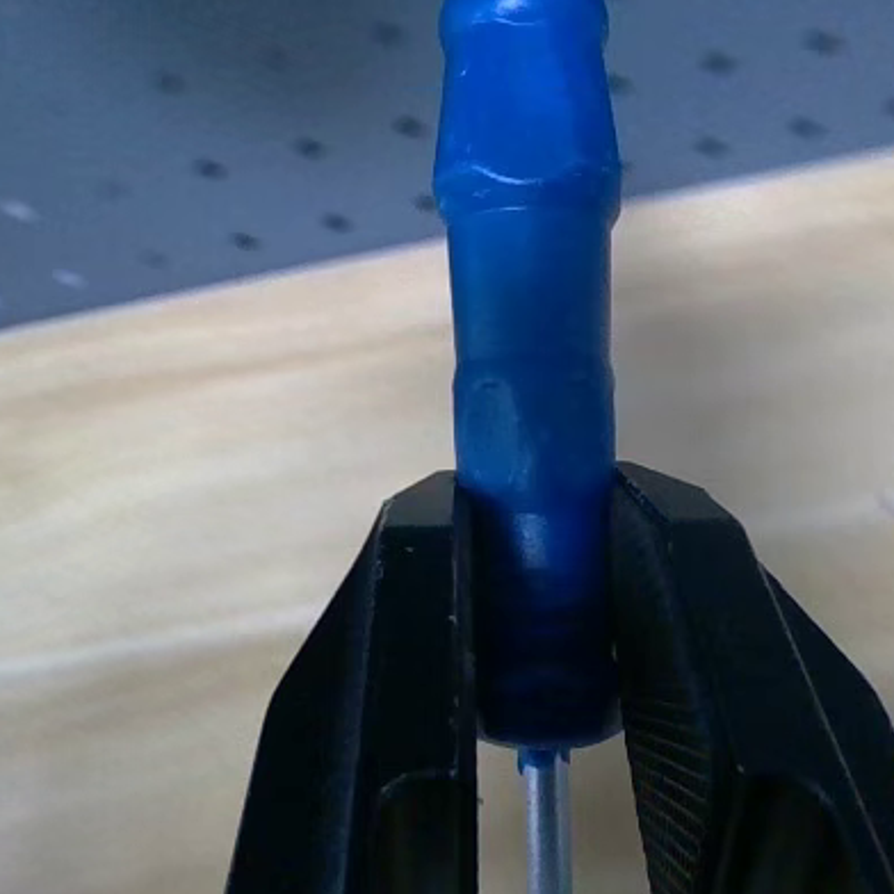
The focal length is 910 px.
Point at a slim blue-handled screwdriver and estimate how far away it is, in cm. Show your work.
Position in the image: (527, 165)
Edge pixels: (457, 447), (612, 447)
Size in the image = 612 − 457 = 155 px
Actual size ≈ 1.6 cm
Distance from the camera = focal length × actual size ÷ size in the image = 910 × 1.6 ÷ 155 = 9.4 cm
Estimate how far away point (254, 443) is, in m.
0.217
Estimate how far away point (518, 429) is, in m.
0.090
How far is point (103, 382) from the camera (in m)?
0.236
